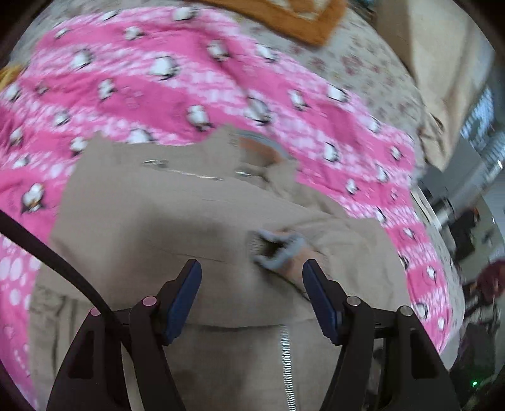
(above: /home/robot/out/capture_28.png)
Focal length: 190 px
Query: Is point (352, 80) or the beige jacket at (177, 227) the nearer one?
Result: the beige jacket at (177, 227)
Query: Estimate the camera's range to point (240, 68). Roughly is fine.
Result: 27 cm
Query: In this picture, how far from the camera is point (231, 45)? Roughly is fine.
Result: 24 cm
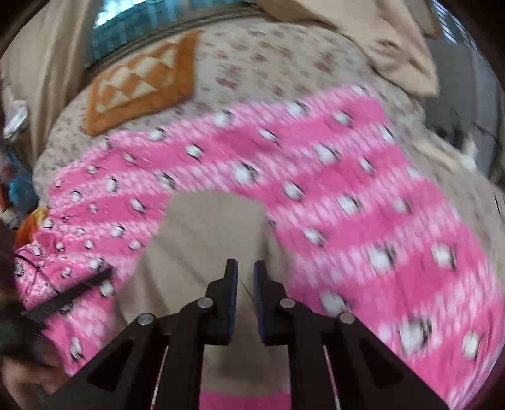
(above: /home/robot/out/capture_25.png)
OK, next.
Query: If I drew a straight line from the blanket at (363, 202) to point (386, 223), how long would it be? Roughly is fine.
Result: 8 cm
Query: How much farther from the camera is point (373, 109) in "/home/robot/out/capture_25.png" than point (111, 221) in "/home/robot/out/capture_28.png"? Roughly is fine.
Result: 19 cm
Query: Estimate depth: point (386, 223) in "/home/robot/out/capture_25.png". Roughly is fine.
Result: 27 cm
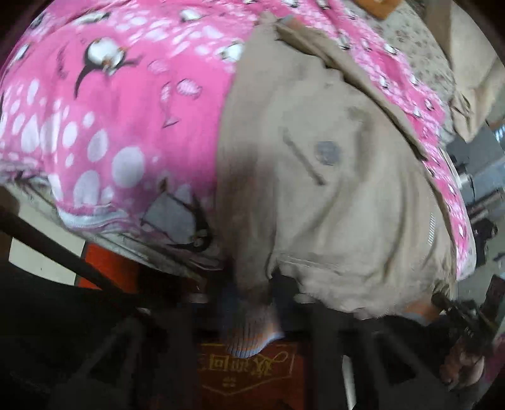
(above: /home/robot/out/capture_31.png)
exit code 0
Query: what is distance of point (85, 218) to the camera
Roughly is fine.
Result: 8 cm
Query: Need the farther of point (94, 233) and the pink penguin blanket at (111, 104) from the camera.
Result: point (94, 233)
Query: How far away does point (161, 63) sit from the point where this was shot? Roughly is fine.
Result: 8 cm
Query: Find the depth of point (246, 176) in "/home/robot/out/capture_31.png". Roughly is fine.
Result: 10 cm
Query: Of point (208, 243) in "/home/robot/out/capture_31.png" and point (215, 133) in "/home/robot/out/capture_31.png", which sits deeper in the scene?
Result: point (208, 243) in "/home/robot/out/capture_31.png"
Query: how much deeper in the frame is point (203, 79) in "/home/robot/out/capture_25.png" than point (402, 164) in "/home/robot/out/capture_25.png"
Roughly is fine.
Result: 8 cm
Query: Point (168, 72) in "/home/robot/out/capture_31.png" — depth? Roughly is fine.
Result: 8 cm
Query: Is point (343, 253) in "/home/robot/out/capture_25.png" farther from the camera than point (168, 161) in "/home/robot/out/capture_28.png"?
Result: yes
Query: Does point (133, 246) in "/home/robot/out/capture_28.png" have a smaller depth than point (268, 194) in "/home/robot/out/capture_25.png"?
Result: yes
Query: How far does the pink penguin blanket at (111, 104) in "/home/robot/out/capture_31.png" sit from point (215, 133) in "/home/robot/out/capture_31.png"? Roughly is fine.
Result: 6 cm
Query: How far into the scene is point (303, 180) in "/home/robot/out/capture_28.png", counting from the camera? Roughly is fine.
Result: 39 cm
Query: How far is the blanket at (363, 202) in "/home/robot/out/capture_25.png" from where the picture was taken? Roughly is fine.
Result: 34 cm
